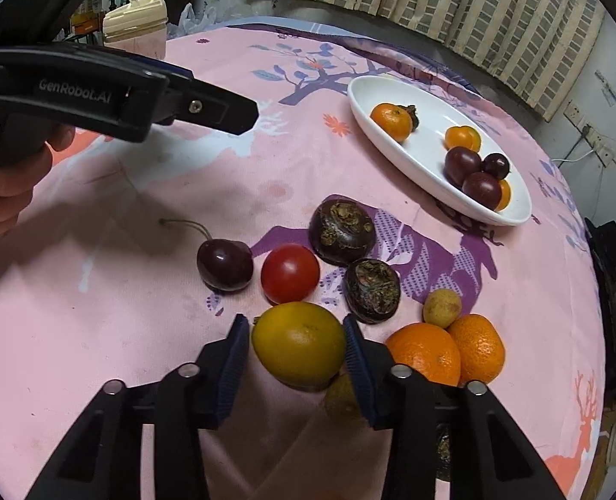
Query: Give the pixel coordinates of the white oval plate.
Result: (423, 151)
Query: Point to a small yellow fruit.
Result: (442, 308)
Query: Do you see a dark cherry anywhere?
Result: Yes
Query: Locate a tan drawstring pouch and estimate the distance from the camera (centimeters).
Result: No tan drawstring pouch in this image
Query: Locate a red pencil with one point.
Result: No red pencil visible
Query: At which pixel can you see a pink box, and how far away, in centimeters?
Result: Not in frame
